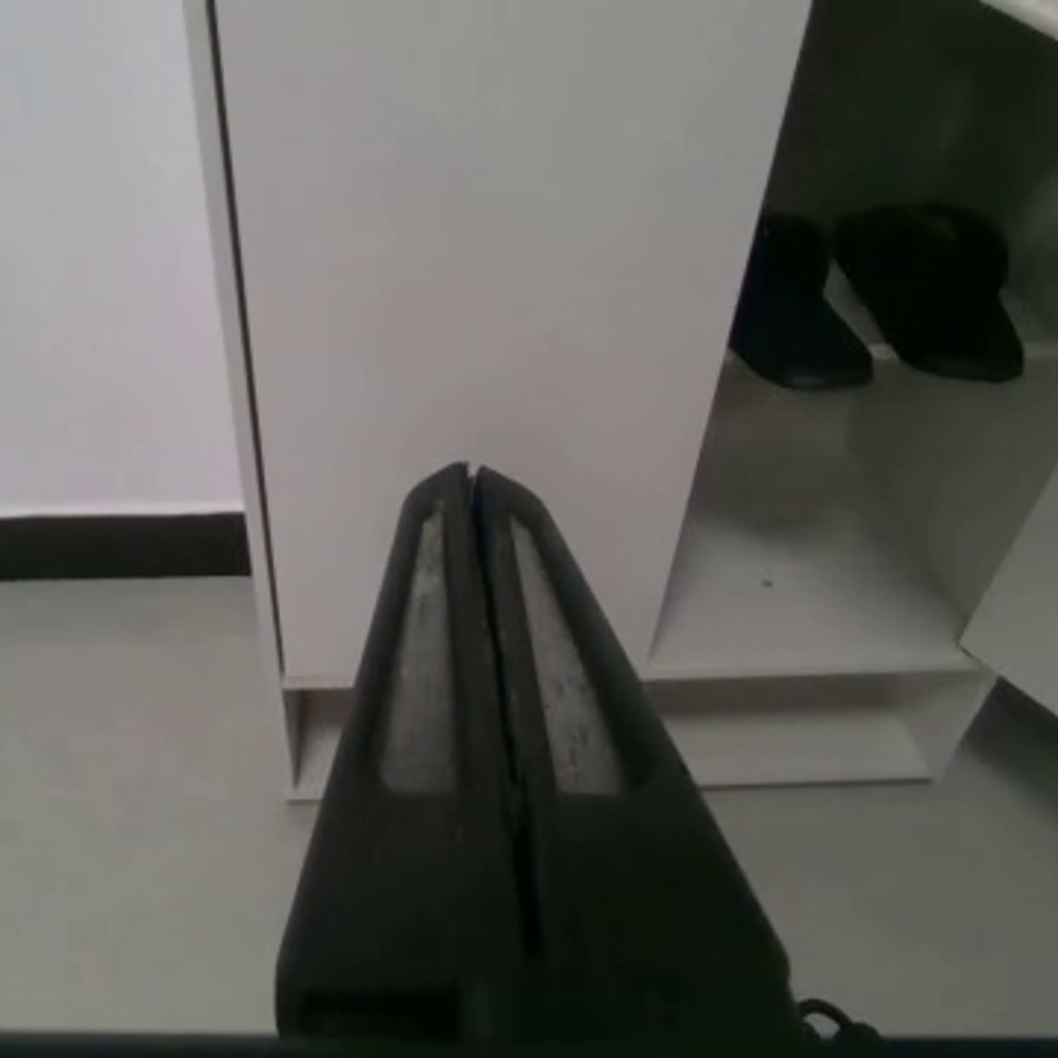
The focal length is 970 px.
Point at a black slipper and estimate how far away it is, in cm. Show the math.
Pixel: (921, 254)
Edges: (867, 305), (1004, 284)
Size in the image = sqrt((1004 - 867)^2 + (305 - 284)^2) = 139 px
Physical size ≈ 7.8 cm
Depth = focal length * physical size / size in the image = 970 * 7.8 / 139 = 54.4 cm
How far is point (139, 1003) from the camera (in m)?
0.595
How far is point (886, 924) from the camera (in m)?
0.649
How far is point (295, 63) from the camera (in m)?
0.371
